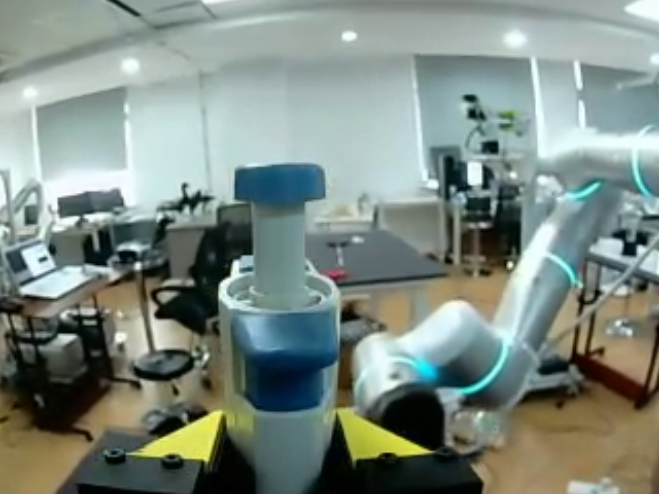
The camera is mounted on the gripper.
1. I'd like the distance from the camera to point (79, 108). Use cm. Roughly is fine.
about 490cm
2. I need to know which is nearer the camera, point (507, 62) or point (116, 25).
point (116, 25)
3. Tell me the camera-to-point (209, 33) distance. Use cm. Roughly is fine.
about 357cm
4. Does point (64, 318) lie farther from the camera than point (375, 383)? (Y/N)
Y
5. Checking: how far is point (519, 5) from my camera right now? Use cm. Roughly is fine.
about 328cm
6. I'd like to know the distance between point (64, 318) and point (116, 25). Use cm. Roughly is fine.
about 248cm
